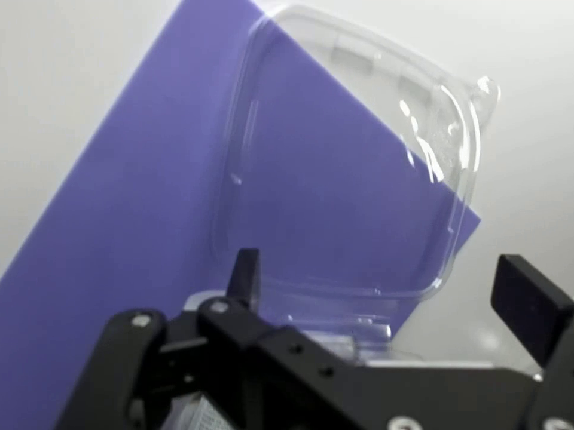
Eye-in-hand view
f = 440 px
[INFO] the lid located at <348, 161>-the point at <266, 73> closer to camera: the point at <266, 73>
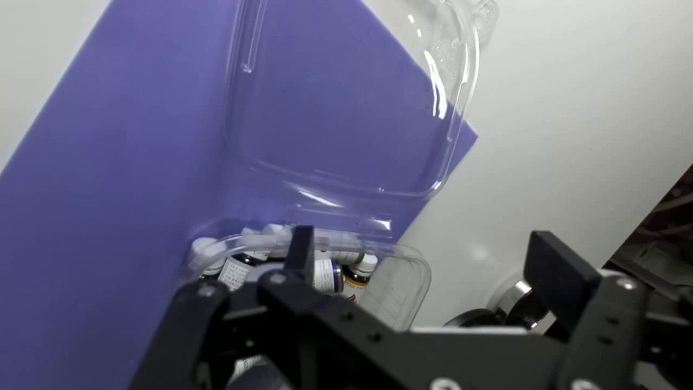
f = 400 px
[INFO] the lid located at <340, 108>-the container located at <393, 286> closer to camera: the lid
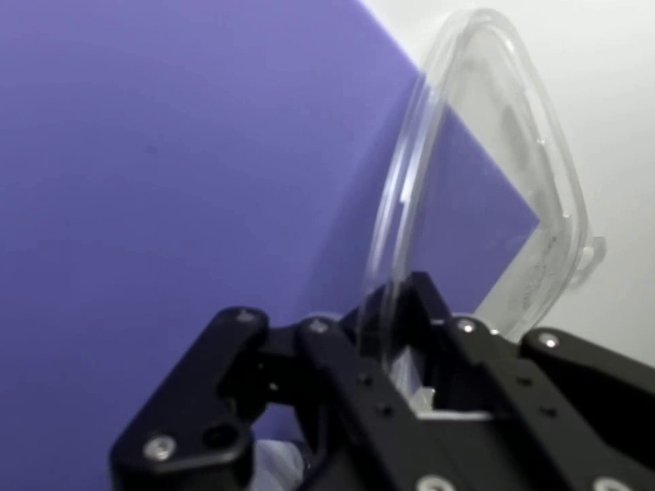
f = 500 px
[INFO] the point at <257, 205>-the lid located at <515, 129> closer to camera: the point at <257, 205>
